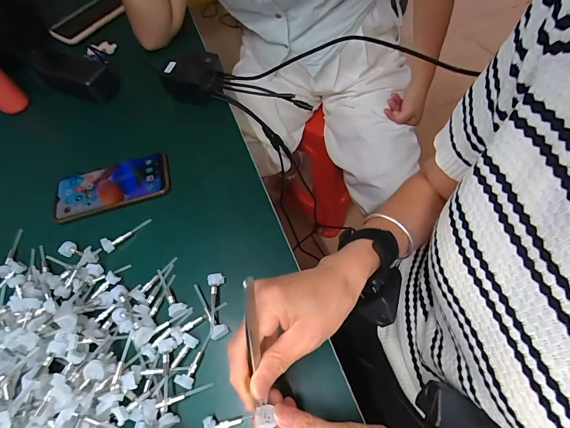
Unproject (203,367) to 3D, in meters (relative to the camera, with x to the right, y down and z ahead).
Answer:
(-0.087, 0.165, 0.330)

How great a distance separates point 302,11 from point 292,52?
0.083m

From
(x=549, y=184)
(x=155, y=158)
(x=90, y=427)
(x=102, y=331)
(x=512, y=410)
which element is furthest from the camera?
(x=155, y=158)

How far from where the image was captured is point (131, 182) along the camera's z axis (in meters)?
0.437

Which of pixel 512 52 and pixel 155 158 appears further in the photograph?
pixel 155 158

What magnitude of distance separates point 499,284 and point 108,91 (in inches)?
23.79

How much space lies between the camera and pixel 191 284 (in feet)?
1.244

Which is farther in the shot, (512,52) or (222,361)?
(222,361)

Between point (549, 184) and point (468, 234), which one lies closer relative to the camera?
point (549, 184)

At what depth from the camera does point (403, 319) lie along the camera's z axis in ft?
1.337

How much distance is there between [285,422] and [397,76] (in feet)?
2.402

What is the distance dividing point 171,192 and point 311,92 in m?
0.494

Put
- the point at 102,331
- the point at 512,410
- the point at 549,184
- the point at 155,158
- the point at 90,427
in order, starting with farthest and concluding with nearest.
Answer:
1. the point at 155,158
2. the point at 102,331
3. the point at 90,427
4. the point at 512,410
5. the point at 549,184

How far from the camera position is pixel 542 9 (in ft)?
0.644

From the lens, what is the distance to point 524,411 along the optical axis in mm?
219

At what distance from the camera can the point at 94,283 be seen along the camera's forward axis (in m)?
0.379

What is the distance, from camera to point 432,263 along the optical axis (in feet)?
0.971

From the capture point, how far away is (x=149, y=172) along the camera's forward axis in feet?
1.474

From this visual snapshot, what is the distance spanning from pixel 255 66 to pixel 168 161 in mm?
405

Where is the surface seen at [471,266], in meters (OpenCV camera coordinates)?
(0.151, 0.043, 0.249)

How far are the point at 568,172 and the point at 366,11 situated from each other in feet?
2.000

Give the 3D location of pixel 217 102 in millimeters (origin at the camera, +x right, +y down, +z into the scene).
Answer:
(-111, -183, 509)

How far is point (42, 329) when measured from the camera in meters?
0.320
